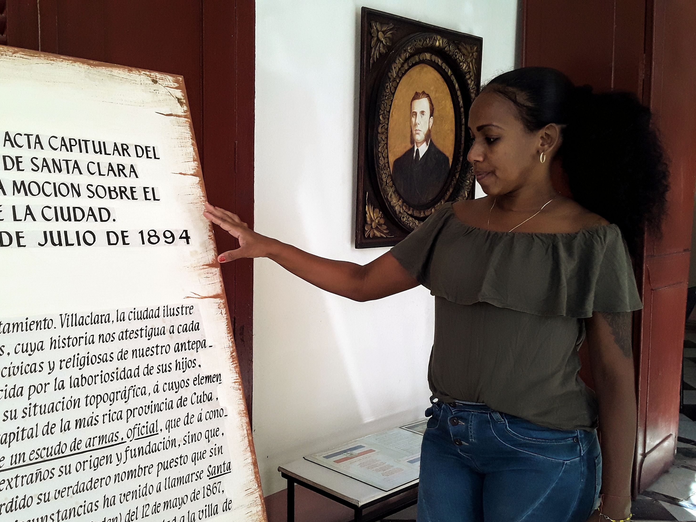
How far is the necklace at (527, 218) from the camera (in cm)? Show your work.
Opposite edges: (494, 200), (553, 200)
True size ~ 11.6 cm
Size in the image = 553 - 494 = 59 px
Focal length ~ 690 px
Distance from the camera = focal length * true size / size in the image = 690 * 11.6 / 59 = 135.7 cm
